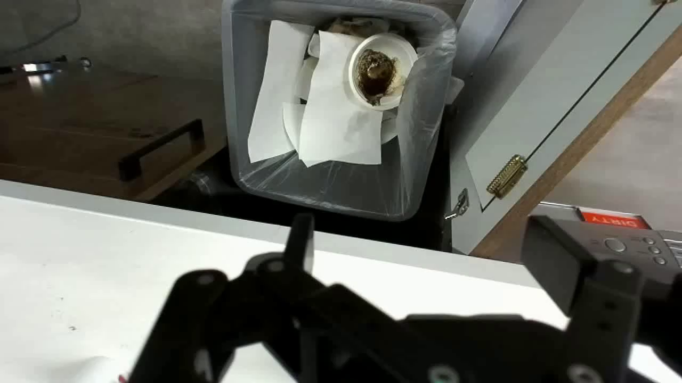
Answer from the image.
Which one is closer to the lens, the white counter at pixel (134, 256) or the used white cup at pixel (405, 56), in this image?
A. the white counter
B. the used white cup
A.
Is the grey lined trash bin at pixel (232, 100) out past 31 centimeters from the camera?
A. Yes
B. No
A.
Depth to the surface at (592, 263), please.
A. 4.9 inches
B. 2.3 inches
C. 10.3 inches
A.
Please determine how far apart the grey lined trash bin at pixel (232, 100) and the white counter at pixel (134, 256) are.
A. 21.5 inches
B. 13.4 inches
B.
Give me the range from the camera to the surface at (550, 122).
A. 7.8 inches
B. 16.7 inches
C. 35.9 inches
B.
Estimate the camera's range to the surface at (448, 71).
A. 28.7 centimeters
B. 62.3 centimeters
B.
